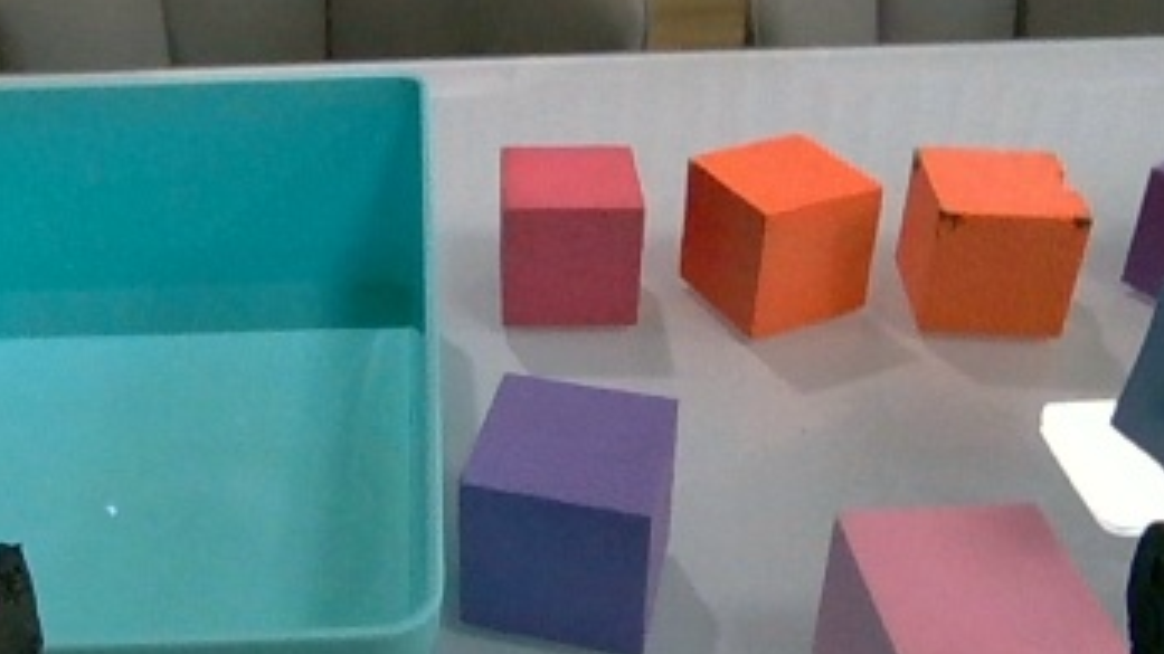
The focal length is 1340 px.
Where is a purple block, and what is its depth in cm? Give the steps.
Pixel: (565, 498)
Opposite edges: (544, 639), (583, 387)
Size in the image = √((583 - 544)² + (639 - 387)²) = 255 px
Actual size ≈ 8.0 cm
Distance from the camera = focal length × actual size / size in the image = 1340 × 8.0 / 255 = 42.0 cm
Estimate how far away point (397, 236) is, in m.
0.596
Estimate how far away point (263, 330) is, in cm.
58.5
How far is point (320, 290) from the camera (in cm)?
60.3
